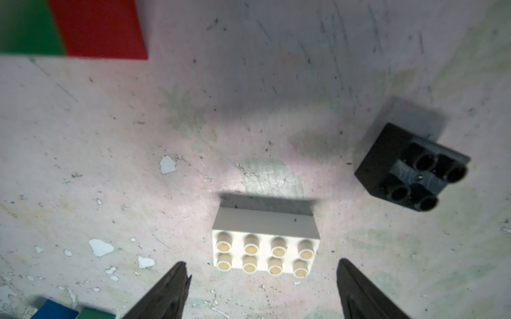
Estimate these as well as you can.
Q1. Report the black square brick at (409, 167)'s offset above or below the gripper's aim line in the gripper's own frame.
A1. 5.0 centimeters up.

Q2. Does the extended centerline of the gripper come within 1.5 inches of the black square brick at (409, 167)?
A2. Nope.

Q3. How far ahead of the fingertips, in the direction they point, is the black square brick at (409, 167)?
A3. 1.1 centimeters.

